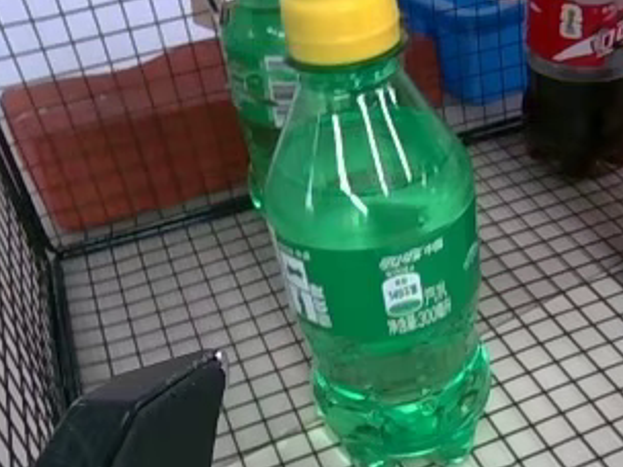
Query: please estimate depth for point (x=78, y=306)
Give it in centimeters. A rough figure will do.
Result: 40 centimeters
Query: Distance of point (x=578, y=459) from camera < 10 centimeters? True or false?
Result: false
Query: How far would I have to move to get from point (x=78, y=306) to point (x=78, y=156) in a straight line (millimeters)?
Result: 77 millimeters
